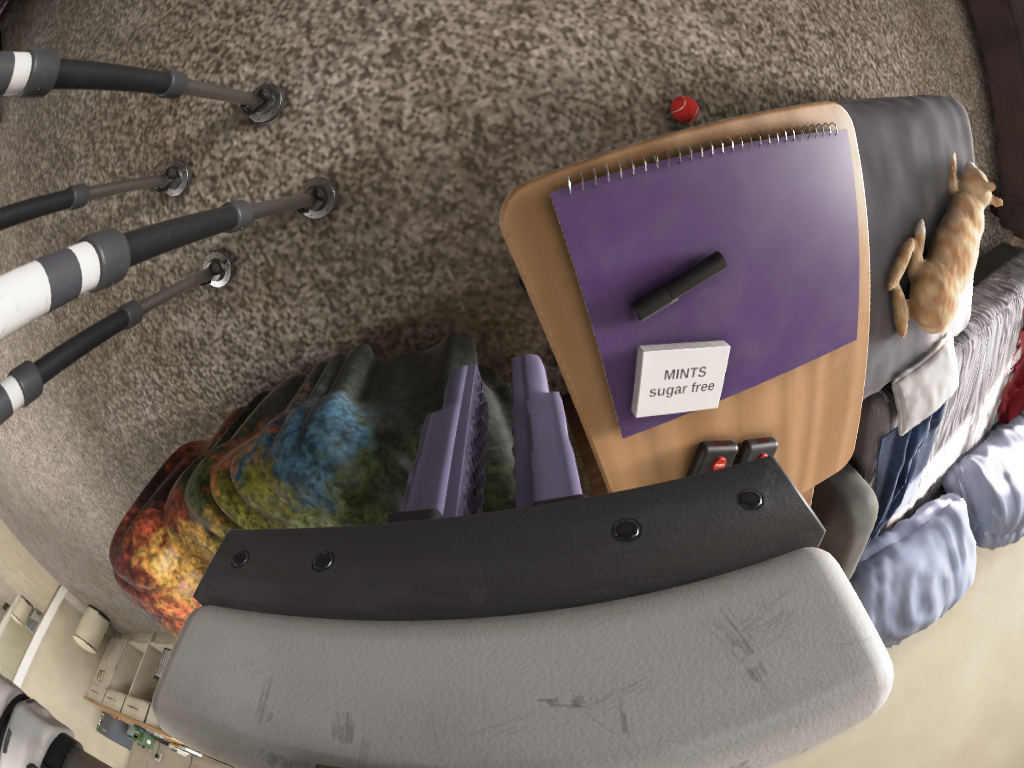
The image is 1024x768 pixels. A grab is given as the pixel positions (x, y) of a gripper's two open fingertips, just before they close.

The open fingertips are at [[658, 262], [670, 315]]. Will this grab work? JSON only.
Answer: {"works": true}

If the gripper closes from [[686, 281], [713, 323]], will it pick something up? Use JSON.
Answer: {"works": false, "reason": "finger_hits_object"}

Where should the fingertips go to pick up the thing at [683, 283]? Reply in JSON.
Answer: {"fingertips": [[666, 261], [684, 301]]}

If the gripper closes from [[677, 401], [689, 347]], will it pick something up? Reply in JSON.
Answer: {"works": false, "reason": "too_narrow"}

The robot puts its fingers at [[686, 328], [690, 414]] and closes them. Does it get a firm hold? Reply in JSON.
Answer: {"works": true}

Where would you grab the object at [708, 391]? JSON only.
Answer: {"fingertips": [[671, 417], [685, 330]]}

